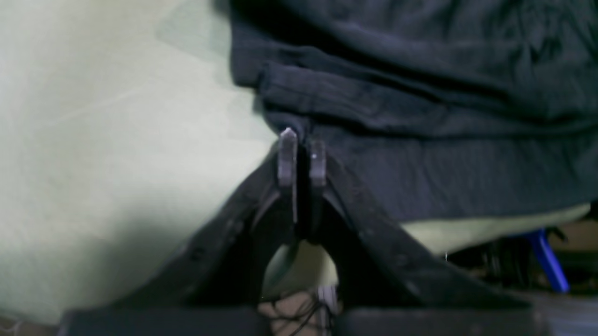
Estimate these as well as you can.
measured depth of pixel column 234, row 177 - 111mm
